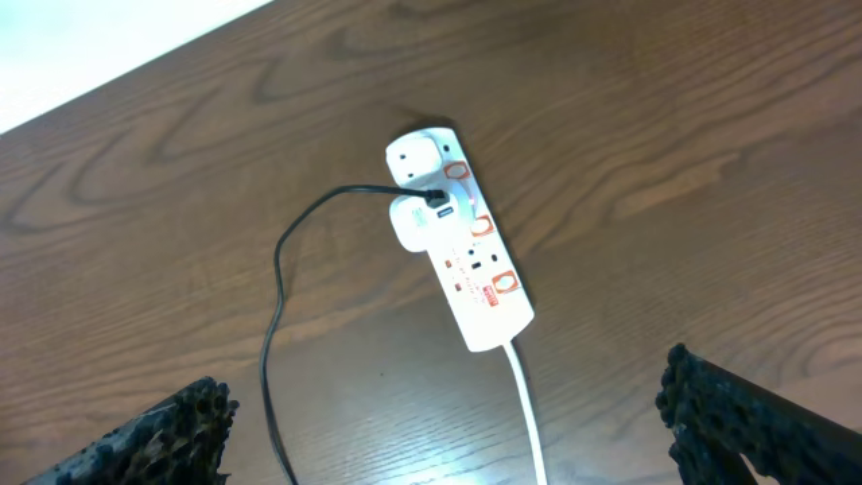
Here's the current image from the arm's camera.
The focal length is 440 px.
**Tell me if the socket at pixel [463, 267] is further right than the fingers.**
Yes

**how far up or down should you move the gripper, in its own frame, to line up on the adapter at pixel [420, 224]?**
2.7 inches down

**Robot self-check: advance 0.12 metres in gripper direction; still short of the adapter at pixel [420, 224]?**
Yes

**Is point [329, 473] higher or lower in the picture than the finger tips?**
Lower

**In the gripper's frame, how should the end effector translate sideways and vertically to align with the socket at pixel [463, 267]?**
1.2 inches right / 4.4 inches down

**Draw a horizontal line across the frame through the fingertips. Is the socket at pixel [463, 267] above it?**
Yes

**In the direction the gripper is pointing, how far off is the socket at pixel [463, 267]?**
10.7 inches

